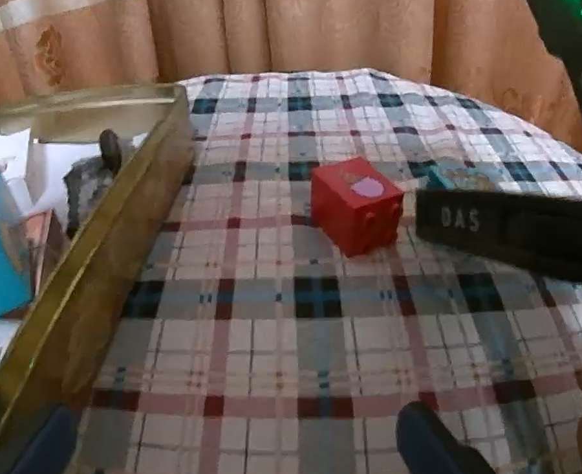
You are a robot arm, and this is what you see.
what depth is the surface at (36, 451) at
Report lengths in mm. 66 millimetres
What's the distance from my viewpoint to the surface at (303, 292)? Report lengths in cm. 17.9 centimetres
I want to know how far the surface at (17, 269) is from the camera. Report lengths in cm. 12.3 centimetres
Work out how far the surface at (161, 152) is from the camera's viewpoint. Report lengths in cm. 20.5 centimetres
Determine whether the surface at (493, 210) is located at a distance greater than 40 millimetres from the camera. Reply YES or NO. YES
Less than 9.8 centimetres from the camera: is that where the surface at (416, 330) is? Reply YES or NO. NO
